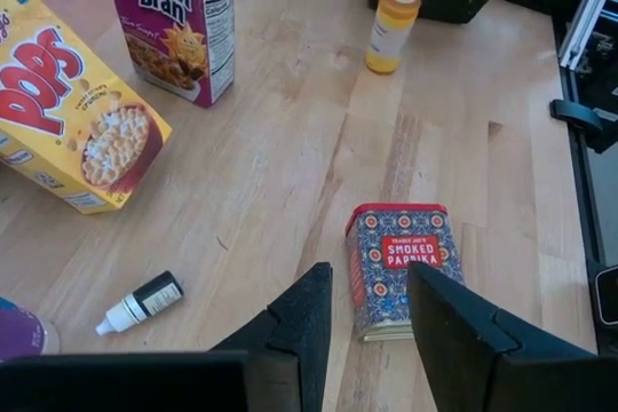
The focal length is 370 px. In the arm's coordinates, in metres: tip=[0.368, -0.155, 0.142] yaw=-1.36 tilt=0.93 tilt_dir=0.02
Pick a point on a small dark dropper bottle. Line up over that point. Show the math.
Small dark dropper bottle: at (141, 303)
Spot straight below the gripper: (292, 360)
Error right in the image ≈ -0.092 m
Error up in the image ≈ 0.025 m
Image right, in the arm's axes = (cos(yaw), sin(yaw)) = (cos(-1.36), sin(-1.36)) = (0.209, -0.978)
Image up, in the arm's axes = (-sin(yaw), cos(yaw)) = (0.978, 0.209)
Move = error right × image right + error up × image up = -0.092 × (0.209, -0.978) + 0.025 × (0.978, 0.209) = (0.005, 0.095) m
Target = tip + move = (0.368, -0.155) + (0.005, 0.095) = (0.373, -0.060) m
Length of the move = √(0.005² + 0.095²) = 0.095 m
Lined up before the move (within 0.02 m)? 0.095 ≥ 0.02, so no
